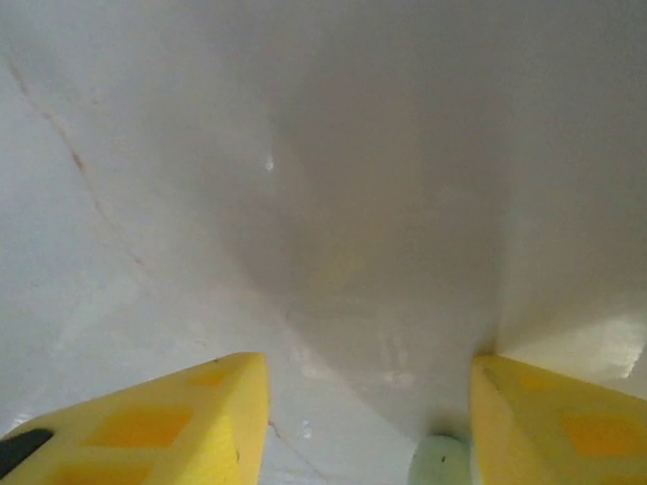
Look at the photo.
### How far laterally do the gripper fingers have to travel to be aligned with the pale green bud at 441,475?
right: 0.014 m

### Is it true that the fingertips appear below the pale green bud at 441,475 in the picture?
no

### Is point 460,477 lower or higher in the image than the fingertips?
lower

